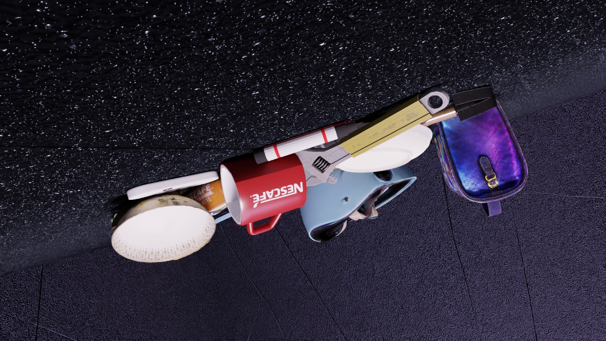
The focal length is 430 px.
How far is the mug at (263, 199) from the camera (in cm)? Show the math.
Opposite edges: (223, 194), (306, 194)
Actual span ≈ 11.7 cm
Apparent span = 306 - 223 = 83 px
Depth = focal length · actual span / apparent span = 430 · 11.7 / 83 = 60.6 cm
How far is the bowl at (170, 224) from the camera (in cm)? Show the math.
Opposite edges: (111, 237), (215, 221)
Actual span ≈ 15.8 cm
Apparent span = √((215 - 111)² + (237 - 221)²) = 105 px
Depth = focal length · actual span / apparent span = 430 · 15.8 / 105 = 64.7 cm
